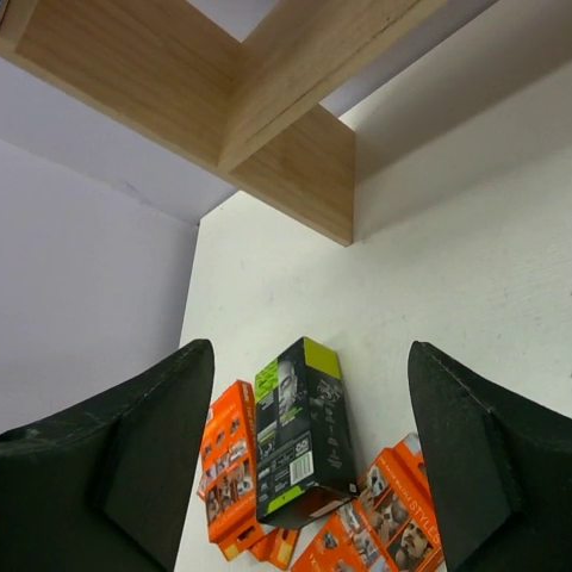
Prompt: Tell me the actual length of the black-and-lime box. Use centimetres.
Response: 19.6cm.

